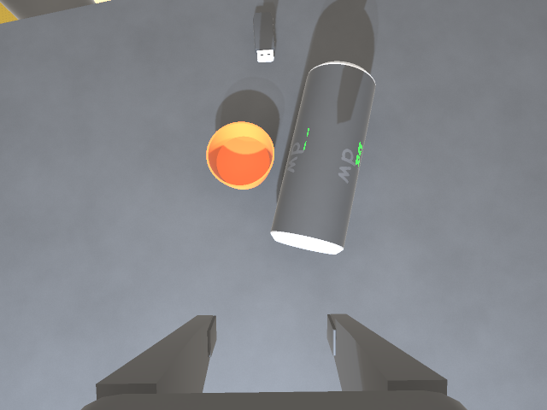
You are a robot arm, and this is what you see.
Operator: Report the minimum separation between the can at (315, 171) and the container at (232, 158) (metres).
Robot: roughly 0.010 meters
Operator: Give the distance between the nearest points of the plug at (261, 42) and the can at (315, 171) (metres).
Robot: roughly 0.042 meters
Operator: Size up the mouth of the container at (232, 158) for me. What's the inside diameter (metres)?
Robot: roughly 0.049 meters
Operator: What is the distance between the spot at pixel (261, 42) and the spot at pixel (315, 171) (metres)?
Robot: roughly 0.141 meters
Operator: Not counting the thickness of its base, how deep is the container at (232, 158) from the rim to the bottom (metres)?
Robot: roughly 0.020 meters
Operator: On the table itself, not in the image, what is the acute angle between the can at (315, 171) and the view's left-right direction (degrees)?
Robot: roughly 77 degrees
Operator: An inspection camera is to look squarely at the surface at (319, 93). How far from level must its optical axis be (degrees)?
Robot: roughly 56 degrees
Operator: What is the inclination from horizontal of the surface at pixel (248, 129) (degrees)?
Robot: roughly 81 degrees
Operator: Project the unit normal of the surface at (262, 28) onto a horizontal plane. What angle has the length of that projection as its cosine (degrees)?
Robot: roughly 90 degrees
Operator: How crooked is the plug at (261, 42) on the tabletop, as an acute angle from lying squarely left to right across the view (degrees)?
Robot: roughly 86 degrees
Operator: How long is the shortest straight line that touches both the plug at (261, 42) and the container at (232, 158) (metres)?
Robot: roughly 0.066 meters
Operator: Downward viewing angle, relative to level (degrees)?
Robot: roughly 80 degrees
